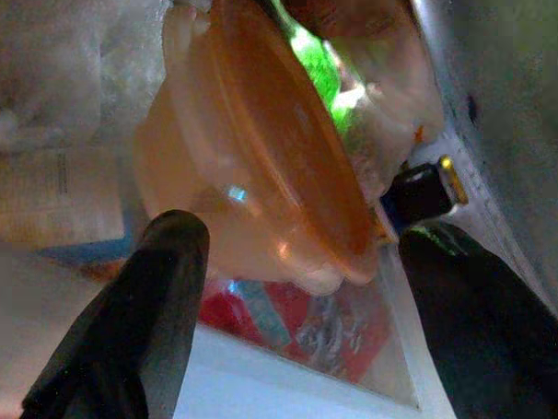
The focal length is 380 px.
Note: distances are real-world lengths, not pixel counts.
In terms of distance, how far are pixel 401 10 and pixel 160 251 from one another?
0.879 feet

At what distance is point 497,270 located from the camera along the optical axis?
2.82 inches

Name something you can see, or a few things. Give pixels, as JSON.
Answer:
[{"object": "orange tub", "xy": [259, 176]}]

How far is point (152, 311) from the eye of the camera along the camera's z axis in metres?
0.063

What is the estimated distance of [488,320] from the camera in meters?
0.065

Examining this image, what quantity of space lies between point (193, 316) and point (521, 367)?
0.208 ft

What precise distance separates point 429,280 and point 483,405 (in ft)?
0.090

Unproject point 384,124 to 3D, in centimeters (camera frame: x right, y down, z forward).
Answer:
(11.0, -8.8, 38.5)

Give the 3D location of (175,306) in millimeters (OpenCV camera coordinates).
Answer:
(-20, 18, 70)

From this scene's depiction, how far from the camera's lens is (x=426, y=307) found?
8.7 cm

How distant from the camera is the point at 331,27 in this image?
0.911 ft

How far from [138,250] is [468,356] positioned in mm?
70

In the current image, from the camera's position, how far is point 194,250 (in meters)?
0.085

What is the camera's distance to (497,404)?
0.203 feet

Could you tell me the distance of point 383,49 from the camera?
30.2 centimetres

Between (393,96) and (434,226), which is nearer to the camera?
(434,226)

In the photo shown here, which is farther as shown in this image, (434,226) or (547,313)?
(434,226)
